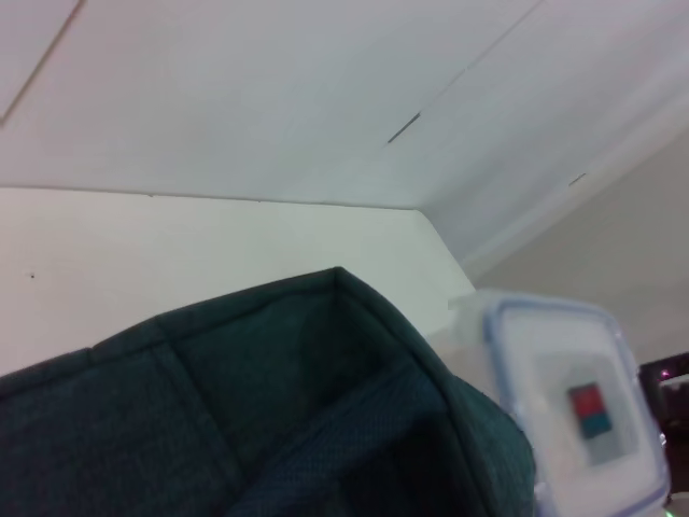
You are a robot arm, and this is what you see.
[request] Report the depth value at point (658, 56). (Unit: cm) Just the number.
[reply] 84.4
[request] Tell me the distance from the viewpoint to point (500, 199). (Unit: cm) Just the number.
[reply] 107.2
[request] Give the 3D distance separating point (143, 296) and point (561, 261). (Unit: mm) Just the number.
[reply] 1179
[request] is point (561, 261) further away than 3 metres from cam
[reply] Nope.
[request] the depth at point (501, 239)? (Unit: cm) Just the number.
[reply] 132.9
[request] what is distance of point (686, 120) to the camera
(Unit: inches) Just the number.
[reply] 48.9
